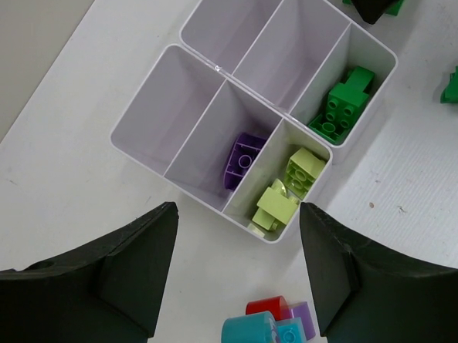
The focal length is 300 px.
Input: Question for the scene: gripper goes 0.04 m ahead in its facing direction — is the green lego near x=304, y=167 still beyond it? (Y/N)
Output: Y
Input: What is the forward (approach-axis) distance from the jaw tips to the white tray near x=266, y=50? Reply in plain English.
Output: Approximately 0.162 m.
Input: Tell me the sideways distance I'd have to cover to line up with the green lego near x=304, y=167. Reply in plain English.
Output: Roughly 0.058 m right for the green lego near x=304, y=167.
